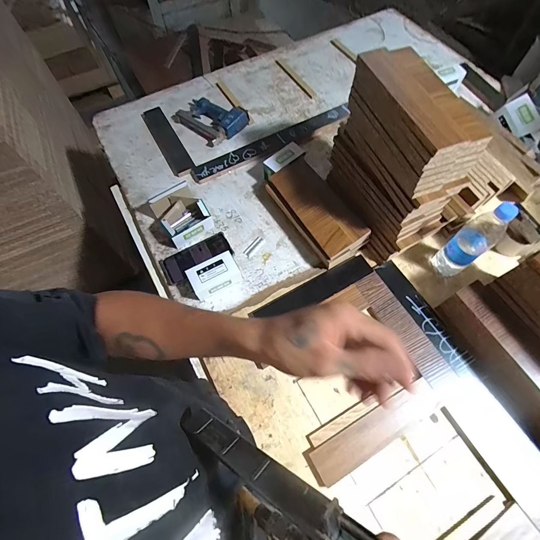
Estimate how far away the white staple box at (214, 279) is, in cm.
68.4
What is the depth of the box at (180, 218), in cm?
75.3
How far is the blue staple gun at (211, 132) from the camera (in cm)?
91.1
